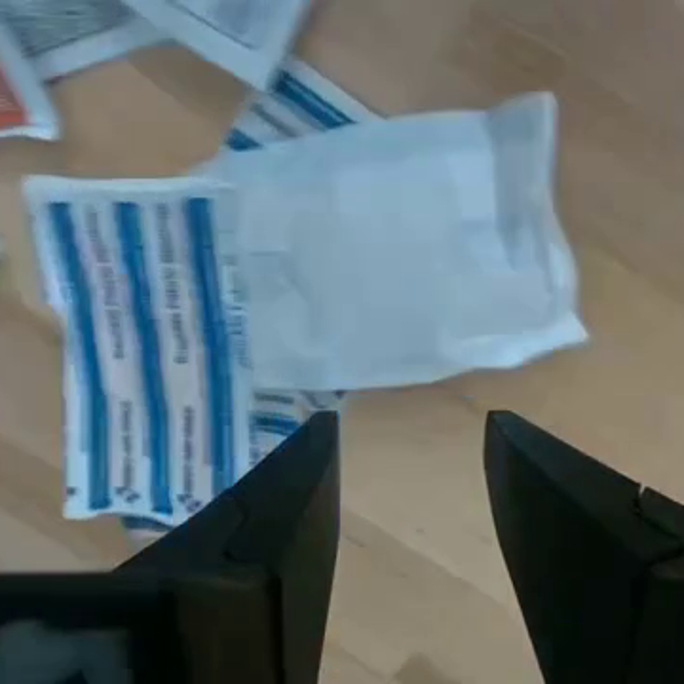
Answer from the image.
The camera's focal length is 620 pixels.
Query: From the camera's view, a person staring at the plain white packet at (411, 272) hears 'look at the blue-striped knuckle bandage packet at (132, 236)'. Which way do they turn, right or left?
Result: Left.
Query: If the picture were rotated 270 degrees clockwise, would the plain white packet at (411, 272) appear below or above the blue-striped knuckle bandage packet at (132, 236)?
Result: Above.
